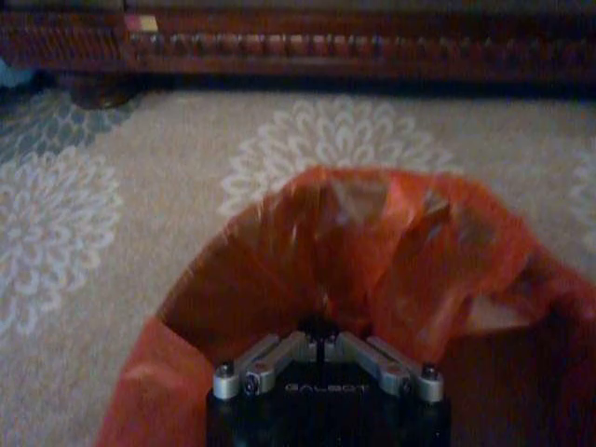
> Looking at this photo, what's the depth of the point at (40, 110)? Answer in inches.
Maybe 26.3 inches.
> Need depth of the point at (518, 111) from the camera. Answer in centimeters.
That's 65.1 centimeters.
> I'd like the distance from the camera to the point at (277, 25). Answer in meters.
Around 0.541 meters.
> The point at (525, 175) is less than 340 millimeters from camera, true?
no
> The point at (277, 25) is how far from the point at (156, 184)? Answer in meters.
My estimate is 0.307 meters.
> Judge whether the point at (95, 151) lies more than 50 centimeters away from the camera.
yes
